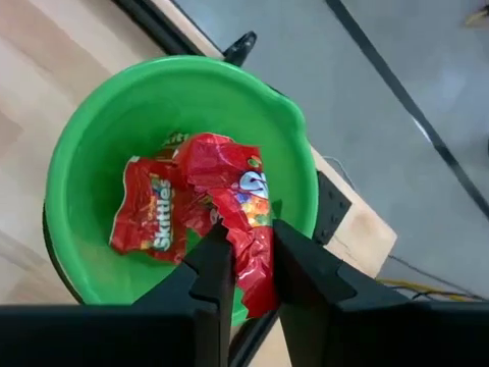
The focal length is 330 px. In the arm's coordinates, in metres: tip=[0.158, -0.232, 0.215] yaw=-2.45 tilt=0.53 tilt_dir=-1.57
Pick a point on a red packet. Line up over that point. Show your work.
Red packet: pixel (149, 230)
Spot straight below the gripper: (168, 212)
Offset right in the image: about -0.015 m
Offset up in the image: about -0.013 m
Image right, in the arm's axes = (cos(yaw), sin(yaw)) = (cos(-2.45), sin(-2.45)) = (-0.770, -0.638)
Image up, in the arm's axes = (-sin(yaw), cos(yaw)) = (0.638, -0.770)
Move = offset right * image right + offset up * image up = -0.015 * (-0.770, -0.638) + (-0.013) * (0.638, -0.770) = (0.003, 0.020) m
Target = tip + move = (0.158, -0.232) + (0.003, 0.020) = (0.161, -0.212) m
Length of the move = sqrt(0.003^2 + 0.020^2) = 0.02022 m
Lined up already (within 0.02 m)? 0.02022 >= 0.02, so no
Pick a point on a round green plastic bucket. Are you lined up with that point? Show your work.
Round green plastic bucket: pixel (189, 95)
Spot straight below the gripper: (168, 212)
Offset right in the image: about 0.007 m
Offset up in the image: about 0.084 m
Image right, in the arm's axes = (cos(yaw), sin(yaw)) = (cos(-2.45), sin(-2.45)) = (-0.770, -0.638)
Image up, in the arm's axes = (-sin(yaw), cos(yaw)) = (0.638, -0.770)
Move = offset right * image right + offset up * image up = 0.007 * (-0.770, -0.638) + 0.084 * (0.638, -0.770) = (0.048, -0.069) m
Target = tip + move = (0.158, -0.232) + (0.048, -0.069) = (0.206, -0.301) m
Length of the move = sqrt(0.048^2 + (-0.069)^2) = 0.084 m
Lined up (within 0.02 m)? 0.084 >= 0.02, so no
